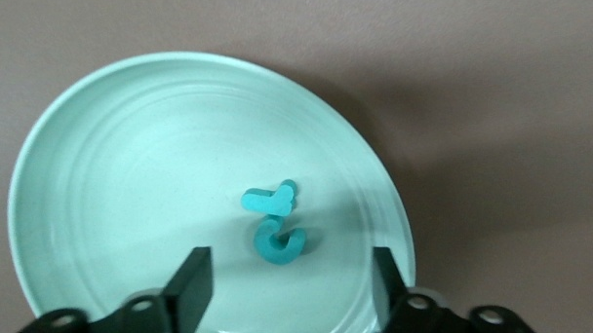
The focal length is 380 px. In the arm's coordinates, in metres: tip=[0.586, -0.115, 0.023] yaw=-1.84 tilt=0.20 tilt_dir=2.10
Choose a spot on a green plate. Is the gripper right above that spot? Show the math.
Green plate: pixel (117, 135)
Spot straight below the gripper: (298, 242)
Gap right in the image ≈ -0.090 m
Gap up in the image ≈ 0.050 m
Image right, in the arm's axes = (cos(yaw), sin(yaw)) = (cos(-1.84), sin(-1.84)) = (-0.266, -0.964)
Image up, in the arm's axes = (-sin(yaw), cos(yaw)) = (0.964, -0.266)
Move = gap right × image right + gap up × image up = -0.090 × (-0.266, -0.964) + 0.050 × (0.964, -0.266) = (0.072, 0.073) m
Target = tip + move = (0.586, -0.115) + (0.072, 0.073) = (0.658, -0.042) m
Distance to move = √(0.072² + 0.073²) = 0.103 m
Lined up (within 0.02 m)? 0.103 ≥ 0.02, so no
